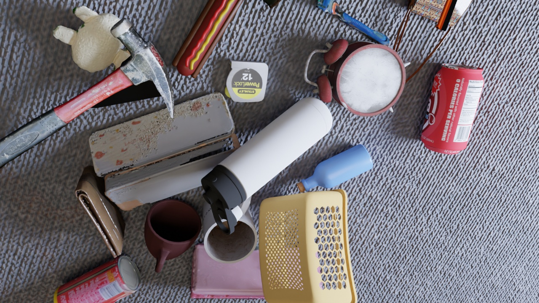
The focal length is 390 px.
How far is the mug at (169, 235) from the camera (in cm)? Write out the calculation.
Opposite edges: (160, 200), (159, 272)
Real span across the line of sight ≈ 11.6 cm
Span in pixels = sqrt((160 - 159)^2 + (272 - 200)^2) = 72 px
Distance from the camera = focal length * real span / span in pixels = 390 * 11.6 / 72 = 62.8 cm
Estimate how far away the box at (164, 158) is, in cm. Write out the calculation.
Opposite edges: (94, 172), (234, 126)
Real span across the line of sight ≈ 23.1 cm
Span in pixels = sqrt((234 - 94)^2 + (172 - 126)^2) = 147 px
Distance from the camera = focal length * real span / span in pixels = 390 * 23.1 / 147 = 61.3 cm
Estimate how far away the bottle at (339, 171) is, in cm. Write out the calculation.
Opposite edges: (298, 188), (369, 154)
Real span across the line of sight ≈ 13.6 cm
Span in pixels = sqrt((369 - 298)^2 + (188 - 154)^2) = 79 px
Distance from the camera = focal length * real span / span in pixels = 390 * 13.6 / 79 = 67.1 cm
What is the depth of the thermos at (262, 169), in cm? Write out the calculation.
Opposite edges: (324, 103), (214, 220)
Real span across the line of sight ≈ 24.2 cm
Span in pixels = sqrt((324 - 214)^2 + (220 - 103)^2) = 161 px
Distance from the camera = focal length * real span / span in pixels = 390 * 24.2 / 161 = 58.6 cm
